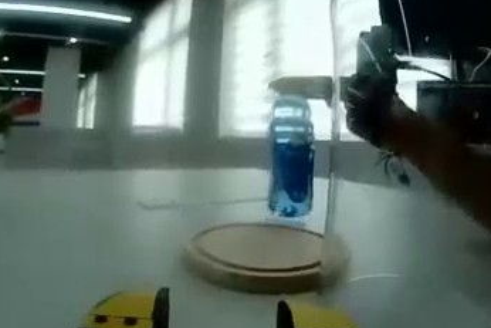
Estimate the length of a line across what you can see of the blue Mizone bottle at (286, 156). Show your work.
Physical size ~ 6.6 cm
Edge pixels: (271, 156), (314, 156)
Size in the image = 314 - 271 = 43 px
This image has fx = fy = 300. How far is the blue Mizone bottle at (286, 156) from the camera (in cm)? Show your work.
Depth = focal length * physical size / size in the image = 300 * 6.6 / 43 = 46.0 cm
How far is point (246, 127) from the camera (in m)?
2.347
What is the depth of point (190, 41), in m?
3.098
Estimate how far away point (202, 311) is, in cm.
19.7
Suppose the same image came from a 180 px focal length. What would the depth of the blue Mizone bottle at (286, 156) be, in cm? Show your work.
Depth = focal length * physical size / size in the image = 180 * 6.6 / 43 = 27.6 cm
